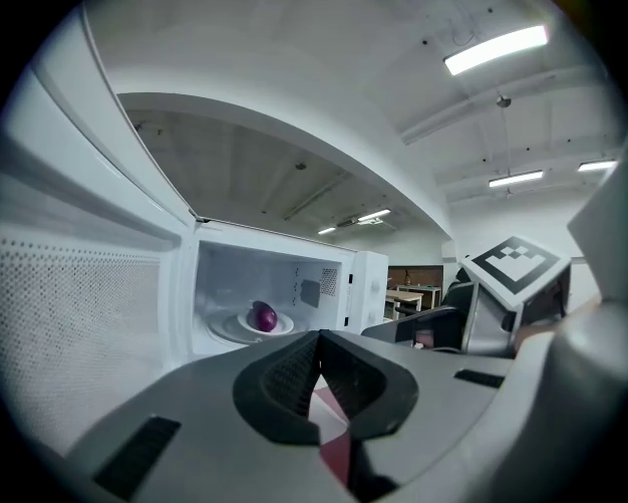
Query: How far from the camera would you say the spot at pixel 319,173 is? Use a full sentence.
Result: The range from the camera to the spot at pixel 319,173 is 10.0 feet.
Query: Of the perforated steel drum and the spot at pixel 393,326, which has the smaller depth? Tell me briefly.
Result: I can't see the perforated steel drum here.
Query: Quick one: the spot at pixel 440,185 nearer the lens than the spot at pixel 384,157? Answer yes or no.
Result: no
